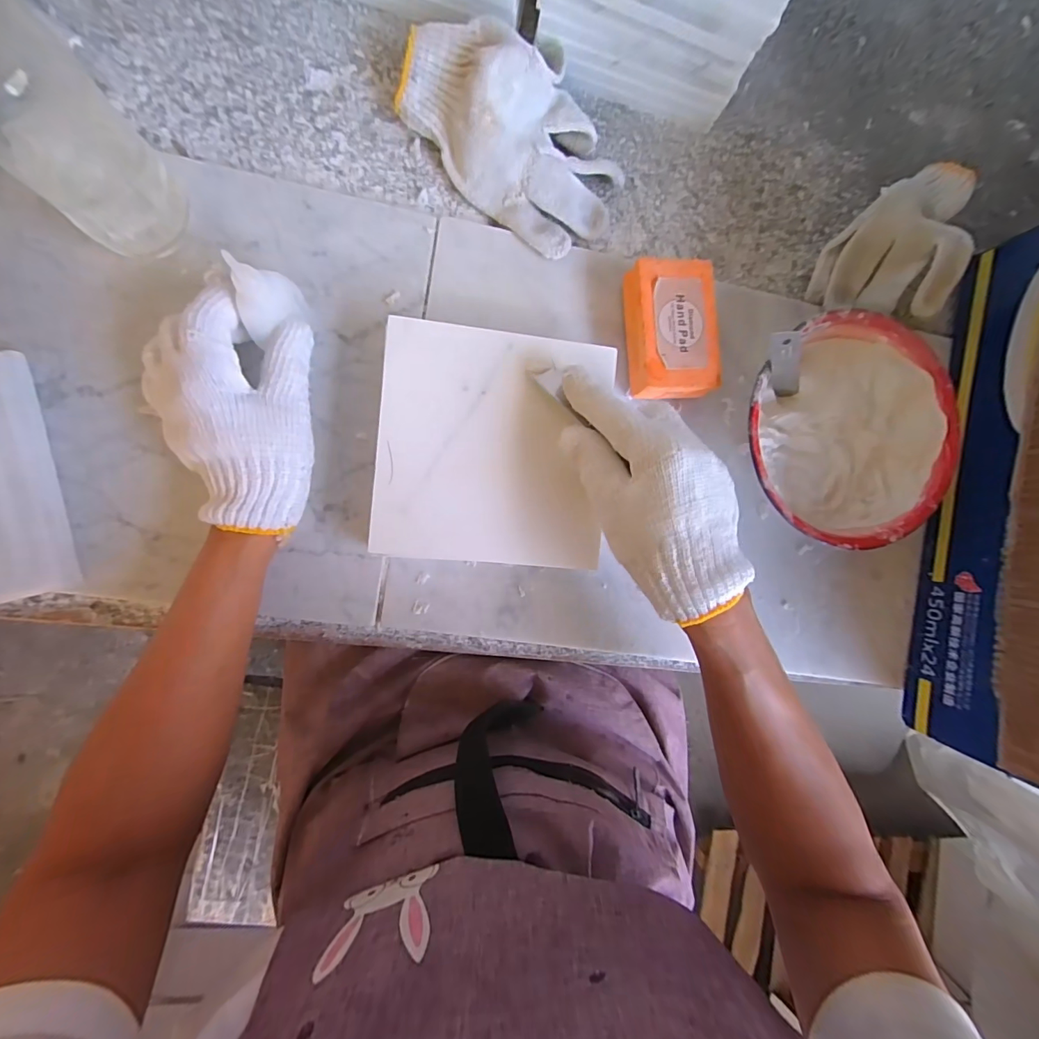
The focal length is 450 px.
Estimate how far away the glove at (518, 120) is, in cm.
32.1
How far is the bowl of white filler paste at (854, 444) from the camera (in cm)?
34.6
